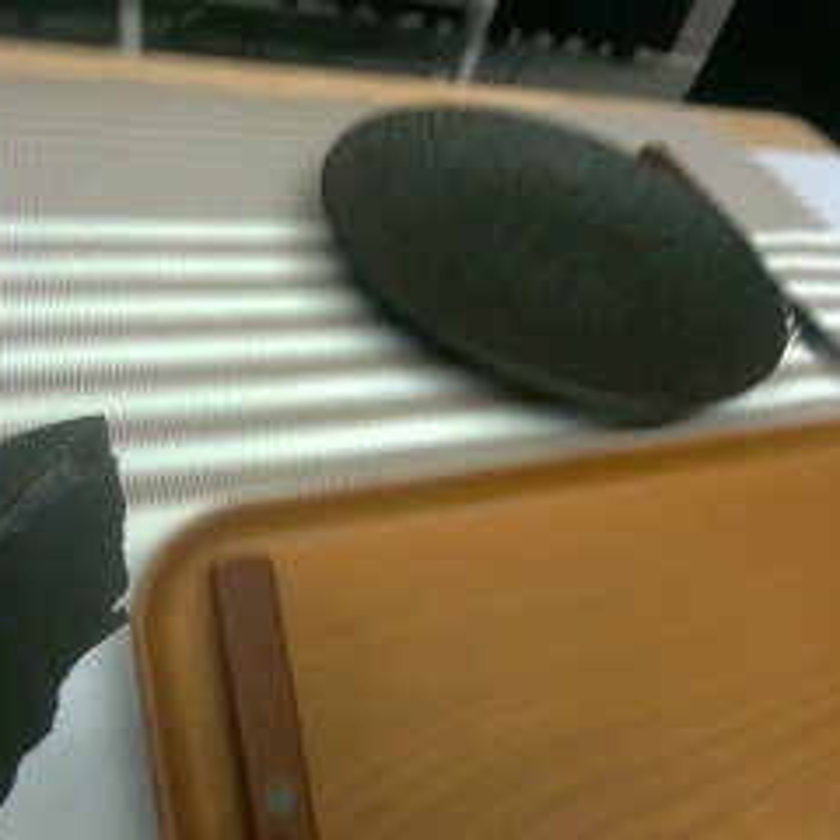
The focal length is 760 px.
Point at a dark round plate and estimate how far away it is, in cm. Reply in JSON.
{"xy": [544, 253], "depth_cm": 33.8}
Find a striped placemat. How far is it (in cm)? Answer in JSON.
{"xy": [173, 320], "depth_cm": 26.2}
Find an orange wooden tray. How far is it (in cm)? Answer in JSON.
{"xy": [600, 659], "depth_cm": 21.2}
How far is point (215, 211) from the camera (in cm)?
31.2
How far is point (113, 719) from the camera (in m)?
0.172
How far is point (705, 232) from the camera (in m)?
0.371
